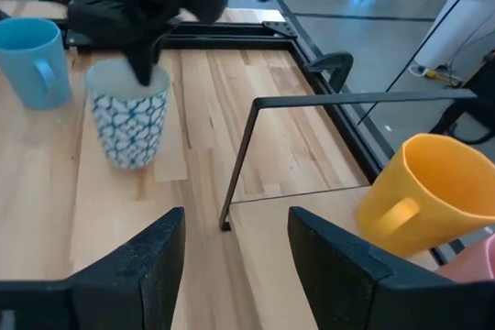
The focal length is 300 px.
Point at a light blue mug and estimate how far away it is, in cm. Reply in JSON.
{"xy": [22, 39], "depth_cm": 40.6}
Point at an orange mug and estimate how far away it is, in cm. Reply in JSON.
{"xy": [411, 215], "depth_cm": 23.0}
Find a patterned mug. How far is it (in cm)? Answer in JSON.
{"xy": [129, 104], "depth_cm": 28.2}
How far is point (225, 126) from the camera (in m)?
0.45
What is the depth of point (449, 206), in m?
0.22
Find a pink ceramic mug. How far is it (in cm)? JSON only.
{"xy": [480, 264], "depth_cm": 19.6}
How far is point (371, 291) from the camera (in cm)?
6.0
